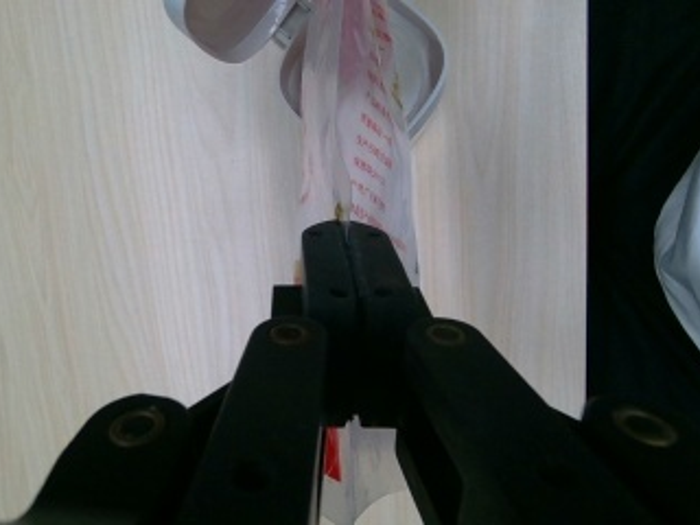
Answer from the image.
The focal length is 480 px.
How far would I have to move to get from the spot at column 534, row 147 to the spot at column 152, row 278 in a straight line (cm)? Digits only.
30.0
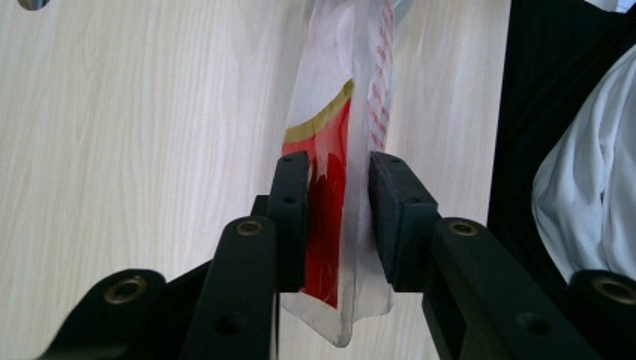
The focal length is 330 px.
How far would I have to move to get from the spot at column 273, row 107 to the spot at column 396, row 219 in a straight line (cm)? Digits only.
26.7
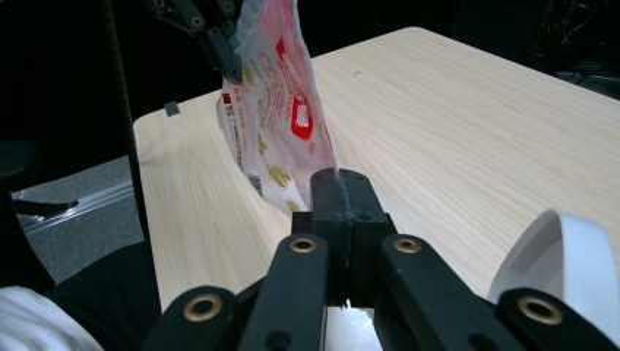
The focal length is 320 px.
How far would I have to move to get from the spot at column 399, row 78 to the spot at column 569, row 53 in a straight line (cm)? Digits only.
157.4
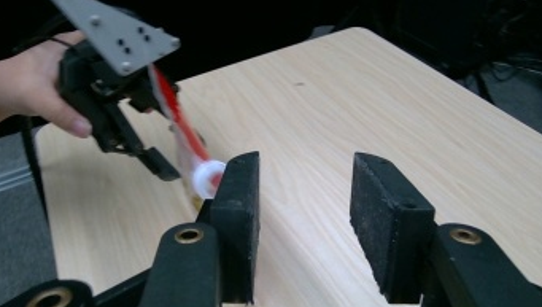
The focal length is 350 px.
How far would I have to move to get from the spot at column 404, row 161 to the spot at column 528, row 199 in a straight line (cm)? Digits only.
14.1
